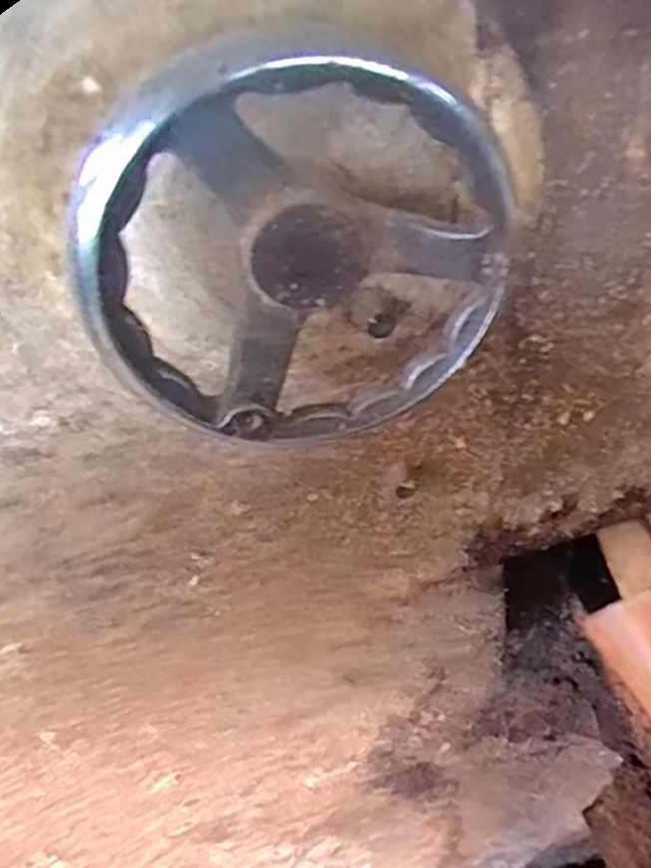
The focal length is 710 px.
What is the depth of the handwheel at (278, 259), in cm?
28.1
